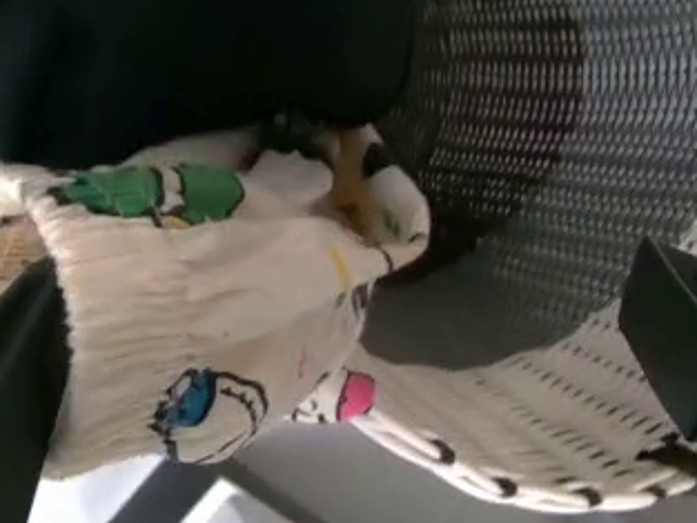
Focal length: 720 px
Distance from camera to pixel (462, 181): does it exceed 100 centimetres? No
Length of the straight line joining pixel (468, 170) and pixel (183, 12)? 52.8 centimetres
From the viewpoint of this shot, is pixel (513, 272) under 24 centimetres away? No
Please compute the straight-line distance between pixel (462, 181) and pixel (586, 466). 38.8 centimetres
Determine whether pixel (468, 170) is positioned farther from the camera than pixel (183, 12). Yes
